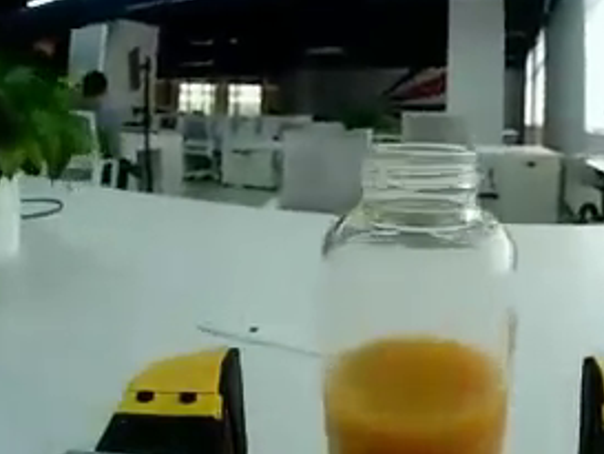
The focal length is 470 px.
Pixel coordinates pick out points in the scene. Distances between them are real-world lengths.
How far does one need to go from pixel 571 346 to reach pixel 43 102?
27.72 inches

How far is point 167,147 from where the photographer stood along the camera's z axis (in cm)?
474.2

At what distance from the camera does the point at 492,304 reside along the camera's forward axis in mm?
123

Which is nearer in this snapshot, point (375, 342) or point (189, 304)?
point (375, 342)

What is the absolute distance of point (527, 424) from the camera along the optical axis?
29.4 centimetres

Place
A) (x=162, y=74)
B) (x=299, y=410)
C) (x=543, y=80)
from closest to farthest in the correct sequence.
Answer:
(x=299, y=410) → (x=543, y=80) → (x=162, y=74)

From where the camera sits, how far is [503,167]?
8.657 ft

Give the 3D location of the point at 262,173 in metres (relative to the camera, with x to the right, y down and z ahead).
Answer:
(-0.403, -0.518, 4.702)

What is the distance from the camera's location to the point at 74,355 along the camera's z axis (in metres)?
0.407

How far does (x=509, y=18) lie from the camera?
4.576 meters

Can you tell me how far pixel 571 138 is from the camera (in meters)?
3.837

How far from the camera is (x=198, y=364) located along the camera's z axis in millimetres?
106

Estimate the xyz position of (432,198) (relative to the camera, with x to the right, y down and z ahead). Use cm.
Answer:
(3.5, -0.8, 12.4)

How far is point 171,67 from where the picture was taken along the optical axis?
526.7cm

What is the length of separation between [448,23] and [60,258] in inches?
199.22

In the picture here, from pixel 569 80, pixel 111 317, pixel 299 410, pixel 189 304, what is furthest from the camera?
pixel 569 80

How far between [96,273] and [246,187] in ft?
13.980

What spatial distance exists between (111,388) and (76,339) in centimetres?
10.6

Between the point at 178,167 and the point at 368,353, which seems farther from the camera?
the point at 178,167

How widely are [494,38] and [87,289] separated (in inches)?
202.71

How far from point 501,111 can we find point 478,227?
201.98 inches

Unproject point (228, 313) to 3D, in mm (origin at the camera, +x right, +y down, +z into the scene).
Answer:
(-86, 99, 529)

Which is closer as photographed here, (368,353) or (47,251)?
(368,353)
